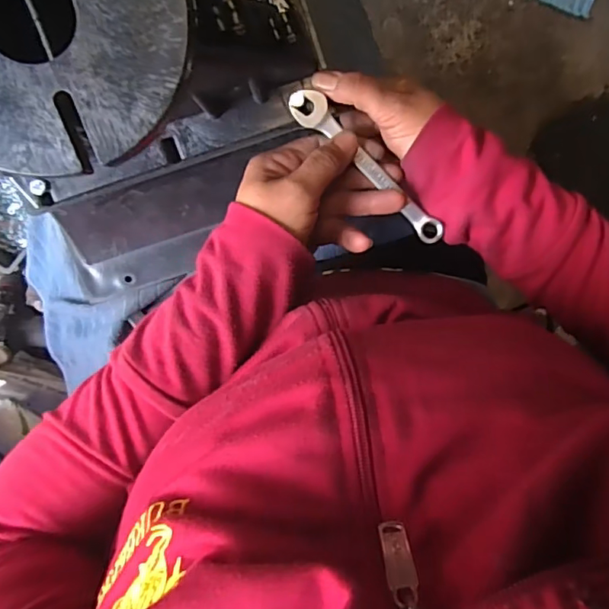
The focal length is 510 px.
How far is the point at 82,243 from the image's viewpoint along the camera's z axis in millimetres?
421

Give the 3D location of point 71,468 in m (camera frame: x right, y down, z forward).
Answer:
(-0.132, 0.094, 0.313)

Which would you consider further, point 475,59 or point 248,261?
point 475,59

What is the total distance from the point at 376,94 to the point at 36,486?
310 millimetres

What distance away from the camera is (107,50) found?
204 mm

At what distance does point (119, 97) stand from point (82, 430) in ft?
0.653

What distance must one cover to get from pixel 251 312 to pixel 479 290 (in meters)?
0.217

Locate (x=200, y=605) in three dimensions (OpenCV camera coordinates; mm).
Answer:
(-32, 96, 170)

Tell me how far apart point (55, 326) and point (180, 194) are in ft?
0.581

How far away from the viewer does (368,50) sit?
0.445 metres

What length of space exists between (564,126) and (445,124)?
0.615 m

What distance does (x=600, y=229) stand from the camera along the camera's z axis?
1.068ft

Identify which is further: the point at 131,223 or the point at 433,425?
the point at 131,223

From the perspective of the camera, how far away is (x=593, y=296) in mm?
328

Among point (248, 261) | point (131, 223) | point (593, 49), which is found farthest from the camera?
point (593, 49)

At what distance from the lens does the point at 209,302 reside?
312 millimetres

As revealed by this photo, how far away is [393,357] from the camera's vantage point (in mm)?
240

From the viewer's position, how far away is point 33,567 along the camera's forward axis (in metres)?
0.276

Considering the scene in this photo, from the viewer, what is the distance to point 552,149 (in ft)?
2.684

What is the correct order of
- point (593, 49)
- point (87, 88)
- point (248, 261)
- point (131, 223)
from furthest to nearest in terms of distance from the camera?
1. point (593, 49)
2. point (131, 223)
3. point (248, 261)
4. point (87, 88)

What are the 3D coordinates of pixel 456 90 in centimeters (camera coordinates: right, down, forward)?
(24.8, -34.7, 80.3)

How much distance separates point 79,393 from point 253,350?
108mm

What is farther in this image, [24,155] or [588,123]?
[588,123]
